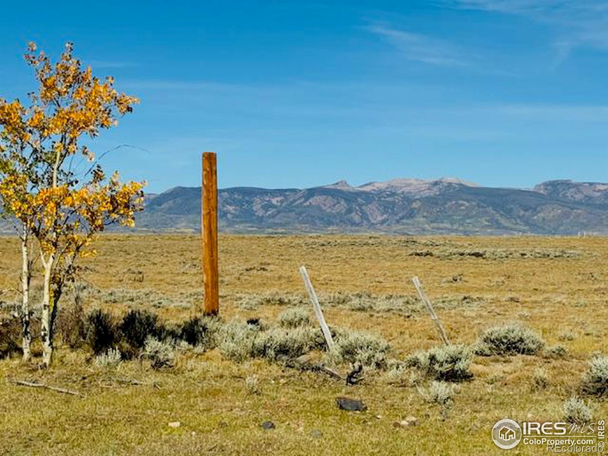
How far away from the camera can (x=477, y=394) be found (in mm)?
11180

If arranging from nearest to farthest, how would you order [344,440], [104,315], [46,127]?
[344,440]
[46,127]
[104,315]

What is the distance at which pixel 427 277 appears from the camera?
39438mm

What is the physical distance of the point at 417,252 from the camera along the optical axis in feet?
202

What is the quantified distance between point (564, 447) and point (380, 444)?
261 cm

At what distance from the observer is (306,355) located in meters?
14.7

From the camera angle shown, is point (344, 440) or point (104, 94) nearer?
point (344, 440)

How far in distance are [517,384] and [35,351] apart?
11.2 m

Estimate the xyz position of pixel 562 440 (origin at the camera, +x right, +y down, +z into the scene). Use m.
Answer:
(3.78, 3.10, 8.50)

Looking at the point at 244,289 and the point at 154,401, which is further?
the point at 244,289

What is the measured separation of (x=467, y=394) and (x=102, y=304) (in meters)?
16.5

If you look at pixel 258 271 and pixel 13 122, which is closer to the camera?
pixel 13 122

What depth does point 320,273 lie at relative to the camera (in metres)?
42.7

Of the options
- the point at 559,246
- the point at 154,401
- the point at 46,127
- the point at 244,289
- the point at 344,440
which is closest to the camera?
the point at 344,440

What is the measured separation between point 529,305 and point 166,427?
67.9ft

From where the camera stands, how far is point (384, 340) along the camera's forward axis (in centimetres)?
1501

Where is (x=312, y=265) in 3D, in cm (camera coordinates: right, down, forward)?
(76, 317, 4938)

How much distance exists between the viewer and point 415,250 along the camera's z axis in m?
68.3

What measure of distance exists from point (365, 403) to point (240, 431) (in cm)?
272

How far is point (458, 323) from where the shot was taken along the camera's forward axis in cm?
2030

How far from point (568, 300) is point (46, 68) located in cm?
2378

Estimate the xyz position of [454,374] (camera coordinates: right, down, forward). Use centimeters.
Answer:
(324, 315, 1252)

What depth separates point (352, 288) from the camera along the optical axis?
3297cm
